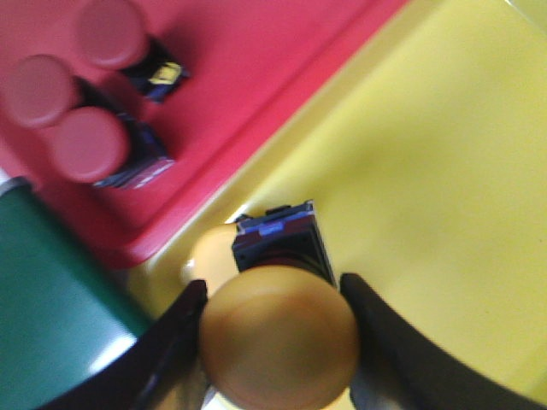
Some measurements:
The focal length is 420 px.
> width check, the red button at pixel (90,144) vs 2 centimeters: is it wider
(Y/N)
Y
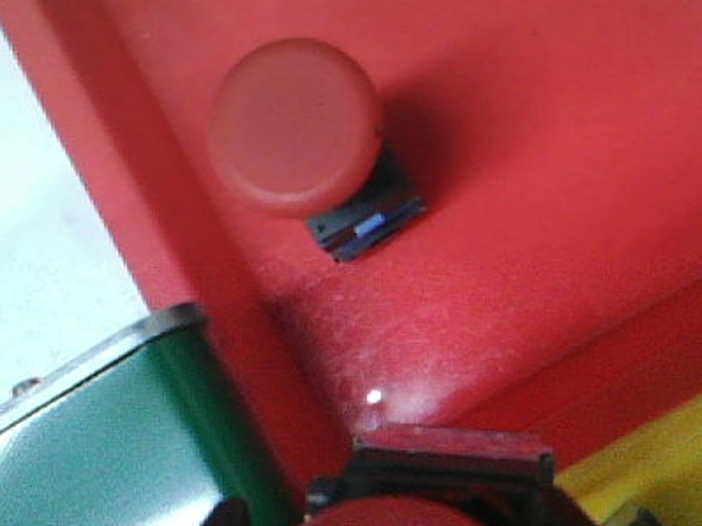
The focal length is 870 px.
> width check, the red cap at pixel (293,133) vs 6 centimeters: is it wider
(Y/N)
N
